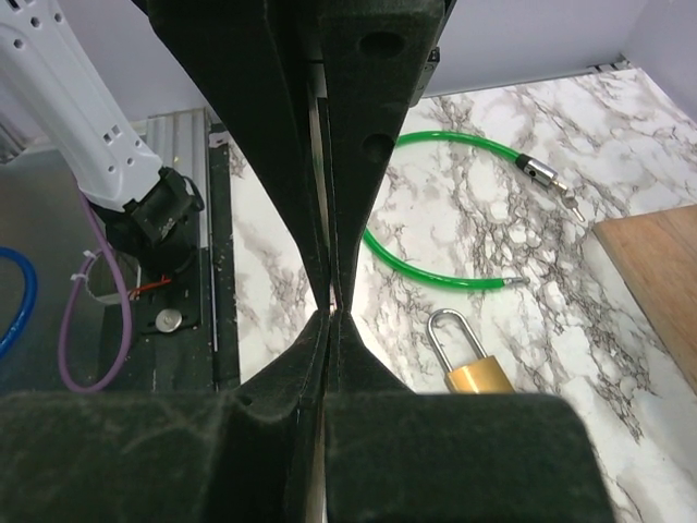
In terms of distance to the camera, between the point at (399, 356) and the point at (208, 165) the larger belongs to the point at (208, 165).
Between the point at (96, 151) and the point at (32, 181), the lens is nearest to the point at (96, 151).
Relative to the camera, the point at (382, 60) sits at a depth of 3.2 inches.
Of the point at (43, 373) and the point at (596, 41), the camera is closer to the point at (43, 373).
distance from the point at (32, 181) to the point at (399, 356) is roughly 23.0 inches
